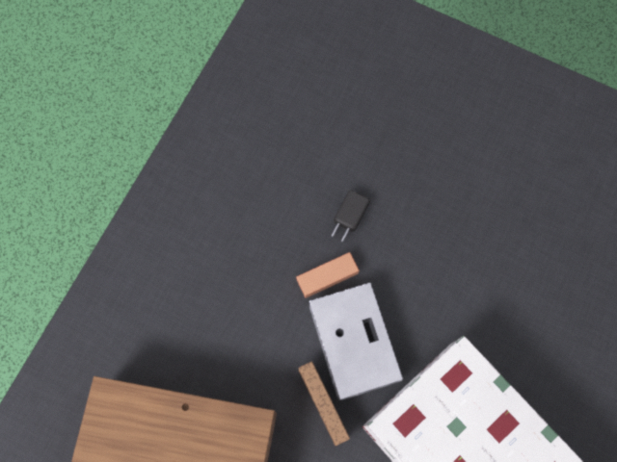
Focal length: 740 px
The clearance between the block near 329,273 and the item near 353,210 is 0.6 inches.
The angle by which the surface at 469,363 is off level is 0°.
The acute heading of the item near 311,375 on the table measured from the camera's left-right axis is 64°.
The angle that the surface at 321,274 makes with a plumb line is 90°.
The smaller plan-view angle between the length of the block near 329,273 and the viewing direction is 63°.
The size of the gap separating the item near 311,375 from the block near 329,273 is 2.9 inches.
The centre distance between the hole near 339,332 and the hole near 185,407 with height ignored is 6.9 inches.
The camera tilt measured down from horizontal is 74°.
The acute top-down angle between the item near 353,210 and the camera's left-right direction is 62°.
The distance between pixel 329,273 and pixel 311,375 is 4.6 inches.
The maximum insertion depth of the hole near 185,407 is 0.2 inches.
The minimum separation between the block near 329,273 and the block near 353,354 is 0.4 inches.
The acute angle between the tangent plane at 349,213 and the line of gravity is 90°.
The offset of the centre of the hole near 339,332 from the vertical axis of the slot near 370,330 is 1.3 inches.
